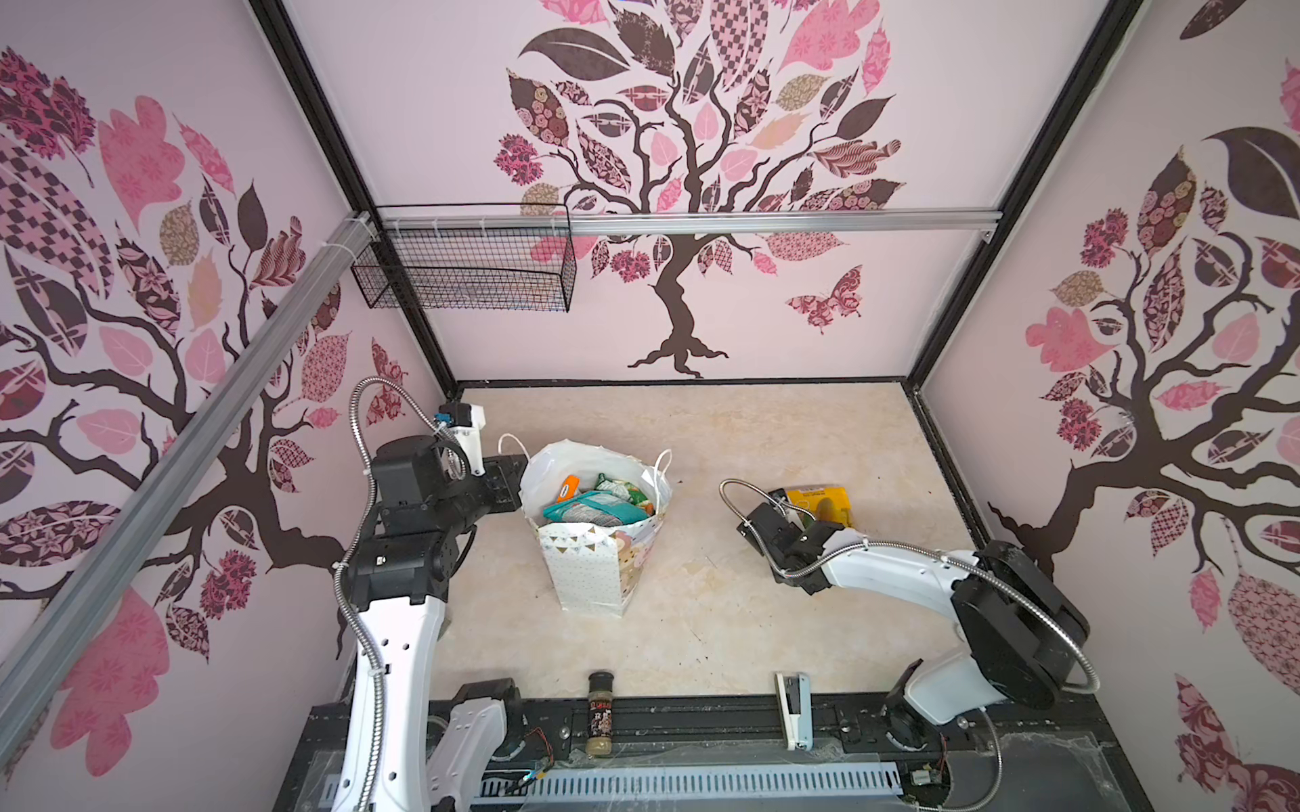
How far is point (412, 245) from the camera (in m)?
0.948
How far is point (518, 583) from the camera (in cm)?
90.8
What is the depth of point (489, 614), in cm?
87.4
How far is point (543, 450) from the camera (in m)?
0.779
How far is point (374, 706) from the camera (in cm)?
39.4
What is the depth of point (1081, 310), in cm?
79.3
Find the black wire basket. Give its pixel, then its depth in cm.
(427, 268), 122.8 cm
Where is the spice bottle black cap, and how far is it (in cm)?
(600, 705), 74.9 cm
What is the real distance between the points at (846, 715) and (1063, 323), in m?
0.739
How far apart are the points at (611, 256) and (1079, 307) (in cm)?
83.4
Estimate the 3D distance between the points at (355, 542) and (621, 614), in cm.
48.8
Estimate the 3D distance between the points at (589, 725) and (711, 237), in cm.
89.6
